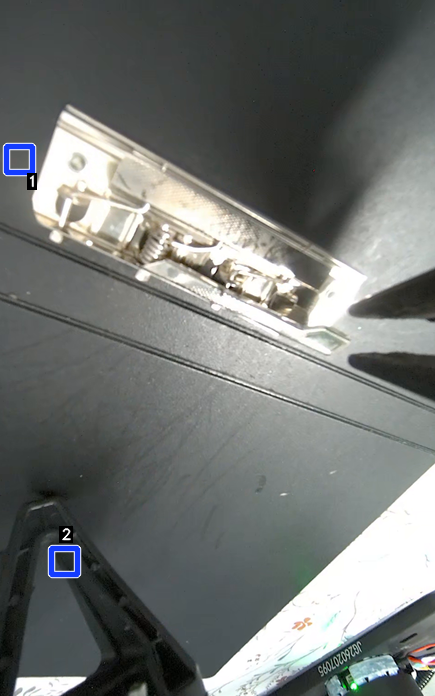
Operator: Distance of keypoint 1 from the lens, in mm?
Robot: approximately 75 millimeters
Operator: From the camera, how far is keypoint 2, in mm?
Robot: approximately 122 millimeters
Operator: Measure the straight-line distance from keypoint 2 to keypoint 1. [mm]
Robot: approximately 142 millimeters
